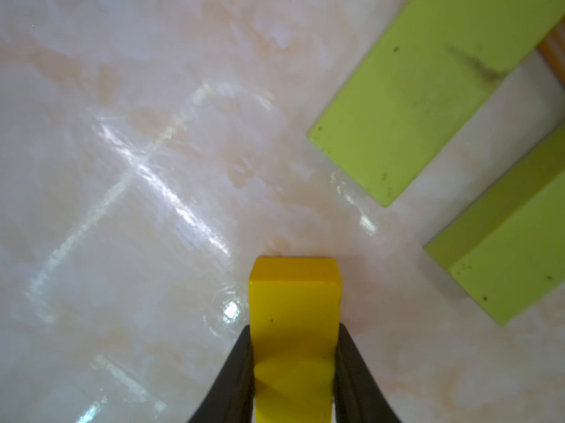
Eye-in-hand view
How far away from the viewer does point column 53, row 277 sit? Give it in inches. Answer in JSON.
Answer:
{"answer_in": 3.9}
Tell me how far into the scene point column 323, row 371 sits, measured from the camera. Give it in inches. Answer in JSON.
Answer:
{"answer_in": 3.3}
I'd like the distance from the camera to point column 425, row 327. Give it in inches. Answer in JSON.
Answer:
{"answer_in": 3.9}
